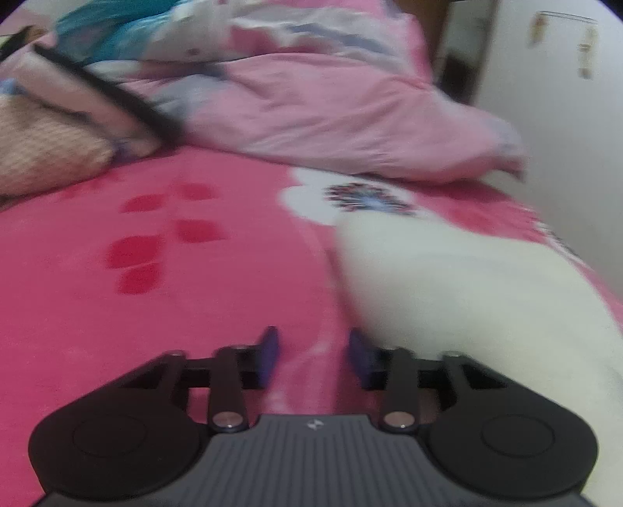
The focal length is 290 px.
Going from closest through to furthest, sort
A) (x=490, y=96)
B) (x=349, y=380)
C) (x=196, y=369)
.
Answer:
(x=196, y=369), (x=349, y=380), (x=490, y=96)

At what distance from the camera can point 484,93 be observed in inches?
59.98

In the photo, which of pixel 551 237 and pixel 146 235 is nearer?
pixel 146 235

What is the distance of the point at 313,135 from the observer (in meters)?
0.44

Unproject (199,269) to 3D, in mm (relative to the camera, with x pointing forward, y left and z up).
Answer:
(211, 88, -2)

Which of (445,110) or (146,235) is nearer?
(146,235)

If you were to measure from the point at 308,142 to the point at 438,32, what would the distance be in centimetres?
278.3

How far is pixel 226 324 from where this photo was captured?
17.4 centimetres

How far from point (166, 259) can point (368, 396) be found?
179mm

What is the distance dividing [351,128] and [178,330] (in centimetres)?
41.9

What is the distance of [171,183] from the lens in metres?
0.32

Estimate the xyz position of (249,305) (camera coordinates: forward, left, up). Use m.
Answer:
(0.191, 0.044, -0.027)

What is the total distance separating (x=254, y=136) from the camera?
1.394 ft

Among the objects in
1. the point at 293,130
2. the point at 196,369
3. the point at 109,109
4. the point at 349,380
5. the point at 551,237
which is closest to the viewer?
the point at 196,369

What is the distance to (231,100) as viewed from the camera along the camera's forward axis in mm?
450

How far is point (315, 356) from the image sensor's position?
0.17 meters

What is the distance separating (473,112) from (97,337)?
0.77m

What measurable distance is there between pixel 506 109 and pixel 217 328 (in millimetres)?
2057

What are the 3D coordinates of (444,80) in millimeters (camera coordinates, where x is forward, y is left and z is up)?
(2313, -1355, 1918)

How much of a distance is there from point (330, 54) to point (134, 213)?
504 millimetres

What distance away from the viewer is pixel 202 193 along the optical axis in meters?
0.32

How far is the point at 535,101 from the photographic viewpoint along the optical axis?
111.9 cm

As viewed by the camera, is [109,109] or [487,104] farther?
[487,104]
